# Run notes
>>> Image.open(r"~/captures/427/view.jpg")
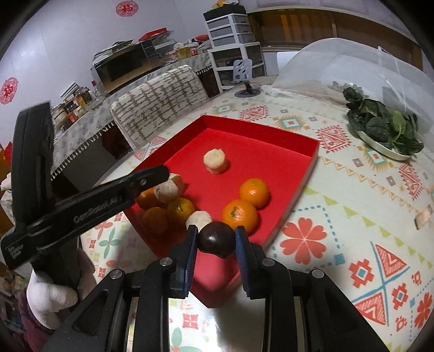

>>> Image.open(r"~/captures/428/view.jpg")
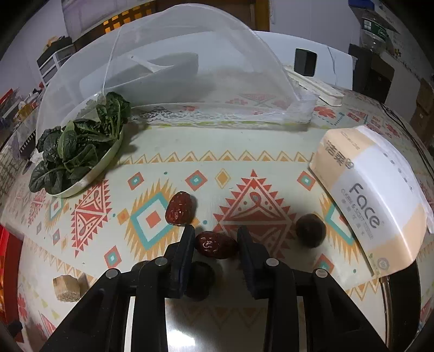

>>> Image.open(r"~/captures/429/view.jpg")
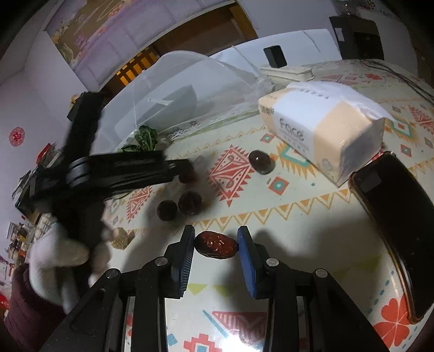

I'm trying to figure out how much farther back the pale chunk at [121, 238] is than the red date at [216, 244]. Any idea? ~0.100 m
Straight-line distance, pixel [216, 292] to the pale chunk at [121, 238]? ~0.161 m
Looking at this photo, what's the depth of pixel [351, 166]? ~0.109 m
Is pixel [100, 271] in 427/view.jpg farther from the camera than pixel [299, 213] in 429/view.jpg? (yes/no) yes
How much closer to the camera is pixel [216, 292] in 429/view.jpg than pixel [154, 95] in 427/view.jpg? 0.406 m
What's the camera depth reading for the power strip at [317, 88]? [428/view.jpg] ~0.252 m
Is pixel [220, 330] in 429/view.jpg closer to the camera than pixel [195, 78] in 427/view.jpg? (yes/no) yes
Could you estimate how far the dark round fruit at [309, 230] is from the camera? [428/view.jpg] ~0.103 m
